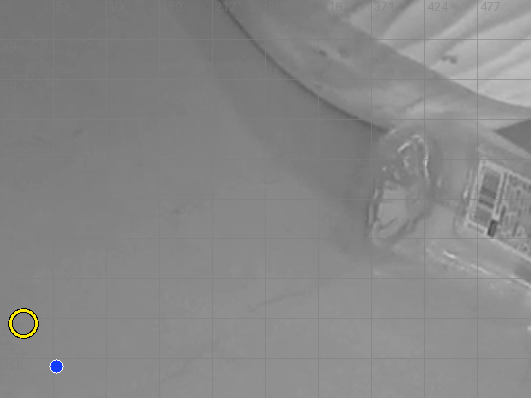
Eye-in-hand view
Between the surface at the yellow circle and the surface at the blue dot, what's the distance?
around 1.7 centimetres
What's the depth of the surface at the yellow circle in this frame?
around 26.8 centimetres
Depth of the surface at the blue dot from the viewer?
around 26.8 centimetres
